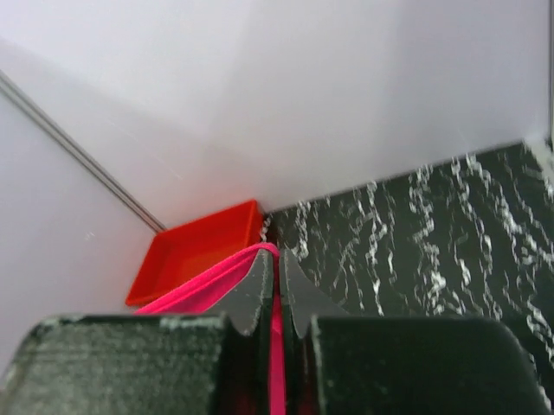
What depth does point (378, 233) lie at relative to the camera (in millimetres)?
837

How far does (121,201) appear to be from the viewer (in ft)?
3.682

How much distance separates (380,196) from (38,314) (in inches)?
36.28

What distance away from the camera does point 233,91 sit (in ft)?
2.692

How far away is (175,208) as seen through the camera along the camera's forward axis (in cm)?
115.9

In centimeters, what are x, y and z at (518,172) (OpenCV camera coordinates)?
(53.8, -8.8, 75.8)

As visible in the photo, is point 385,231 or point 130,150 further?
point 130,150

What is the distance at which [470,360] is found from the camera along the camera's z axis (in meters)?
0.031

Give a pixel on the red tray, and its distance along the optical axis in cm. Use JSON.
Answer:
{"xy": [195, 251], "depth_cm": 116.7}

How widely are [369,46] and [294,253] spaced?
0.537 metres

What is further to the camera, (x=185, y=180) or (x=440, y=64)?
(x=185, y=180)

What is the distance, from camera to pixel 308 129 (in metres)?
0.875

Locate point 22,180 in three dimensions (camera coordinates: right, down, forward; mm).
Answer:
(-667, -80, 867)

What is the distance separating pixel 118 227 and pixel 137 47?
57.0 centimetres

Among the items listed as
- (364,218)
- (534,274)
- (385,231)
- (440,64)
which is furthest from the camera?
(364,218)

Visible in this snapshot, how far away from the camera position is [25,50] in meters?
0.809

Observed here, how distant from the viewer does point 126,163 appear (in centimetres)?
103.1

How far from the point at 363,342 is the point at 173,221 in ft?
4.082
